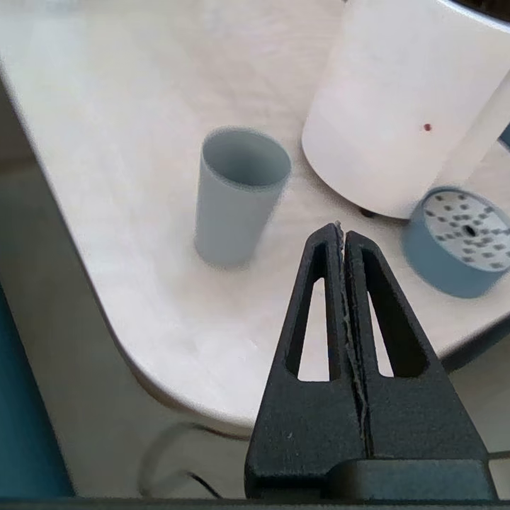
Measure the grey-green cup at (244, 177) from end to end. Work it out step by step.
True span ≈ 12.9 cm
Edges: (236, 266), (249, 128)
Span in the image = √((249 - 236)² + (266 - 128)²) = 139 px
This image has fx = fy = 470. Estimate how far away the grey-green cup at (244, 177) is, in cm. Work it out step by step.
Depth = focal length × true span / span in the image = 470 × 12.9 / 139 = 43.6 cm
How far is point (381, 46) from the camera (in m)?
0.439
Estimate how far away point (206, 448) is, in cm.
100.1
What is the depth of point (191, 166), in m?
0.534
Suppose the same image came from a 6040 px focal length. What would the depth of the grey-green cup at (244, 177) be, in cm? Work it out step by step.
Depth = focal length × true span / span in the image = 6040 × 12.9 / 139 = 560.5 cm
